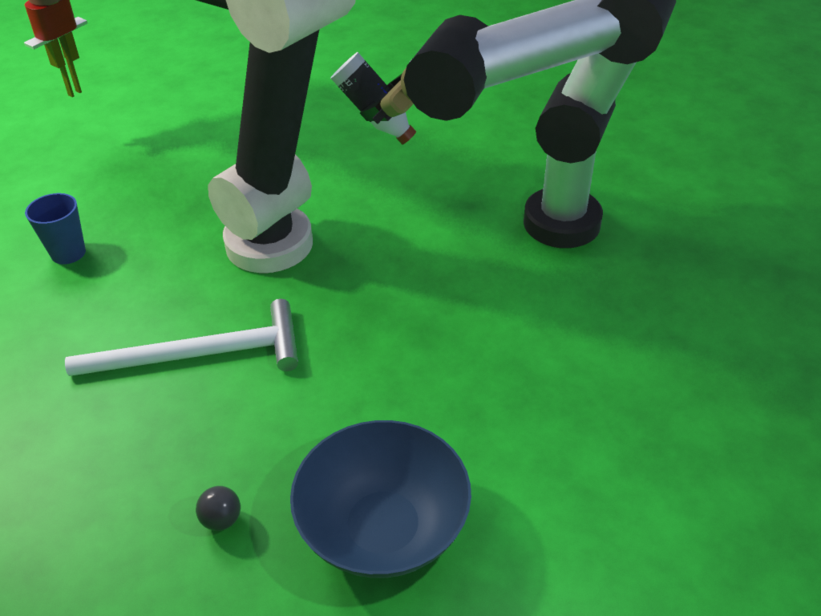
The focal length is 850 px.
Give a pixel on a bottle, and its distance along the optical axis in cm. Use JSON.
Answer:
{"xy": [369, 93], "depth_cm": 125.4}

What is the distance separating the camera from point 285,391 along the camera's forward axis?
3.535 feet

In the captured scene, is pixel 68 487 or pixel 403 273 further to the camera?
pixel 403 273

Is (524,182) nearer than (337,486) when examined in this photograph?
No

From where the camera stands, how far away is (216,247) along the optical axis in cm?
128.5

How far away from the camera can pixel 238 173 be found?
115.6 centimetres

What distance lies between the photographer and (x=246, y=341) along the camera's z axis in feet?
3.655

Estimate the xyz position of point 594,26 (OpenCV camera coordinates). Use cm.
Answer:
(21.8, -33.4, 101.2)

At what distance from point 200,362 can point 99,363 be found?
125 millimetres

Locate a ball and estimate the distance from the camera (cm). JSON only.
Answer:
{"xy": [218, 508], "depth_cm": 90.5}

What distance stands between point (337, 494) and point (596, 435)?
31.6cm

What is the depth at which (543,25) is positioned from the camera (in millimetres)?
1005

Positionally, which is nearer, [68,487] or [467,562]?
[467,562]

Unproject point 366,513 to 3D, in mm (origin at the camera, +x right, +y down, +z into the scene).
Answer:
(-48, 227, 943)

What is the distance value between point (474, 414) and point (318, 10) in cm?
50.0

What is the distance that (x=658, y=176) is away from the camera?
4.583 ft

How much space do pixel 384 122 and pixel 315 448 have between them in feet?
1.805

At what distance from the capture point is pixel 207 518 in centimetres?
90.6

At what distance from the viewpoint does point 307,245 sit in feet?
4.113
